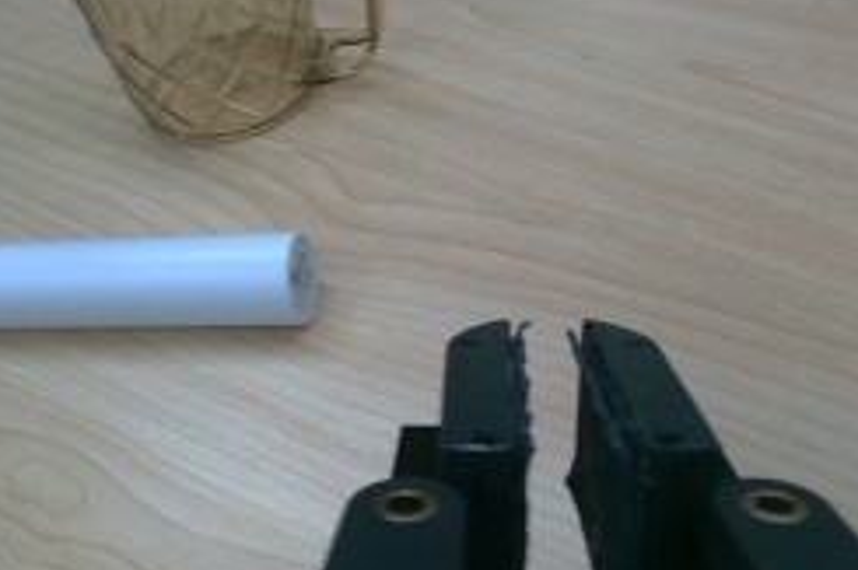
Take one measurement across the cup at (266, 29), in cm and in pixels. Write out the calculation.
Real size ≈ 10.1 cm
Opposite edges: (92, 29), (376, 29)
Apparent size = 376 - 92 = 284 px
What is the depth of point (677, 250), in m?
0.219
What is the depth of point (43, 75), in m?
0.304
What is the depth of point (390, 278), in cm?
22.3
